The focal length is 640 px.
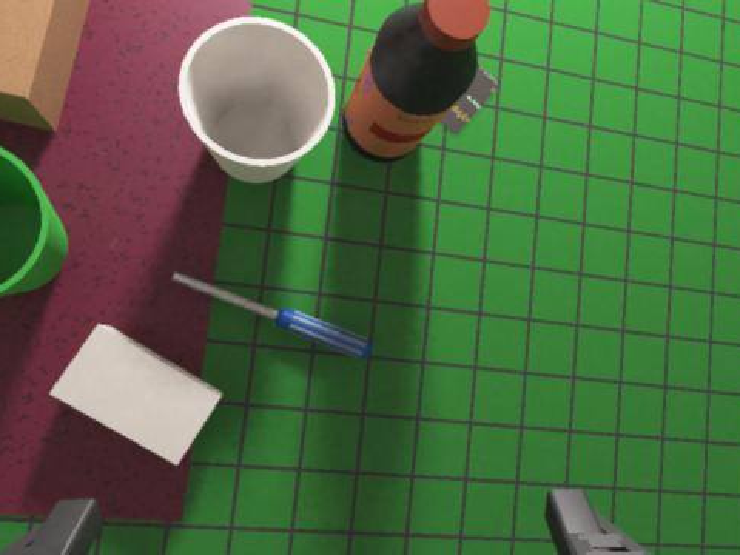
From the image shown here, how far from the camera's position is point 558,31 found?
1.571ft

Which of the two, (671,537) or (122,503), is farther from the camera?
(671,537)

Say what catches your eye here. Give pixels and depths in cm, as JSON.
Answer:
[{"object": "cup", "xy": [256, 96], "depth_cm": 41.4}, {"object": "bottle", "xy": [413, 76], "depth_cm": 31.8}, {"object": "screwdriver", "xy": [290, 319], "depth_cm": 40.3}, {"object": "block", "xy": [136, 393], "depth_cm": 36.3}]

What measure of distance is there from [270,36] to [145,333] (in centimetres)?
19.3

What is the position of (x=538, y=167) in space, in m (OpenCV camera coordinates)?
(0.124, -0.081, 0.464)

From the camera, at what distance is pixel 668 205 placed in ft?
1.587

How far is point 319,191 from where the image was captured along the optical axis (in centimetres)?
43.0

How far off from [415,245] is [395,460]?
145mm

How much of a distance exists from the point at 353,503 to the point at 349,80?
0.284 metres

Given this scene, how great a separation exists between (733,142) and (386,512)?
393mm

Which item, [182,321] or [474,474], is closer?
[182,321]

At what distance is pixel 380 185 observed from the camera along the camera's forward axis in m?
0.439

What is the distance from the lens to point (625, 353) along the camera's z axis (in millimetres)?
464

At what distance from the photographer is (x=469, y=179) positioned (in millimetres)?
452

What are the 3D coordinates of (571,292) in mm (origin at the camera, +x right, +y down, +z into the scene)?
(147, 11, 460)

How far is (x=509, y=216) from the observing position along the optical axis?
45.6 centimetres

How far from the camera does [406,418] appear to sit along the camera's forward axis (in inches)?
16.80
